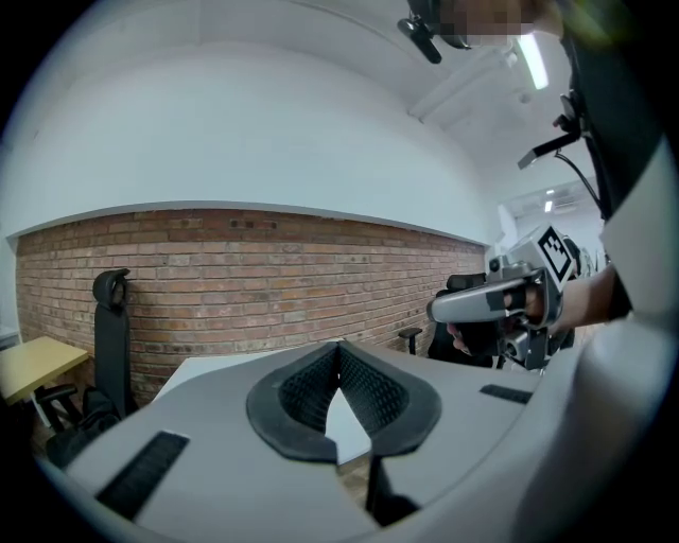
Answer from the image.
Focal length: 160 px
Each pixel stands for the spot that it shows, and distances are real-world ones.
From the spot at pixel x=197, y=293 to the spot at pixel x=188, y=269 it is 11.6 cm.
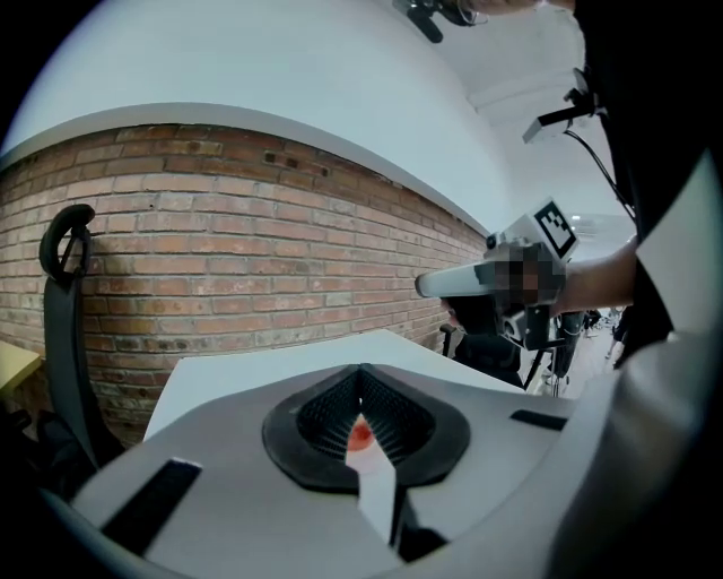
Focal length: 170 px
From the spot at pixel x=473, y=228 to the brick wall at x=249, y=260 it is 168.5 cm.
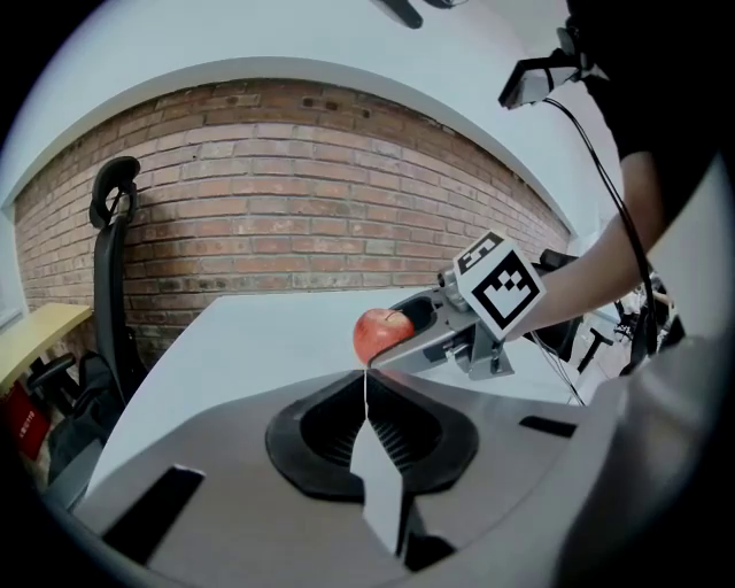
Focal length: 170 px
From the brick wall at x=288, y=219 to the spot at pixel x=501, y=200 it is 108.4 cm.
